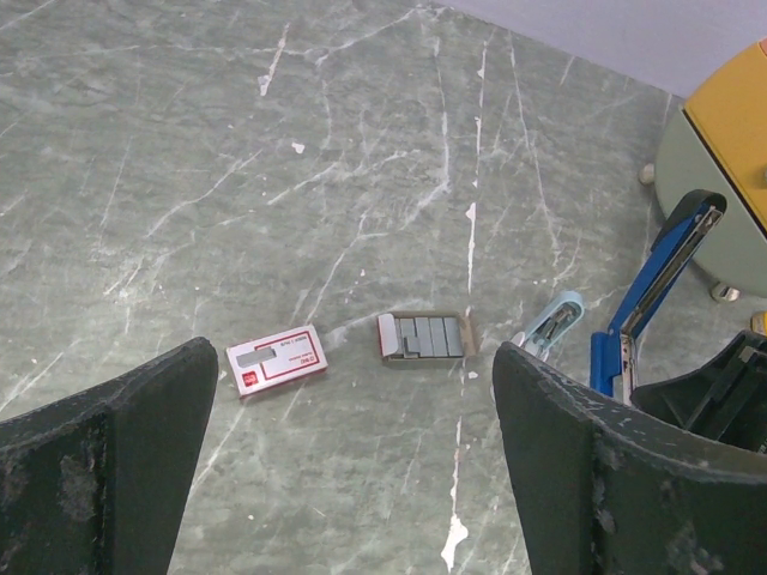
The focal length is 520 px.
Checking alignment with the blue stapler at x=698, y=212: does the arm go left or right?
right

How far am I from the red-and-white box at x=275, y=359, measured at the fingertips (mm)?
248

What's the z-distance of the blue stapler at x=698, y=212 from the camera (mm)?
419

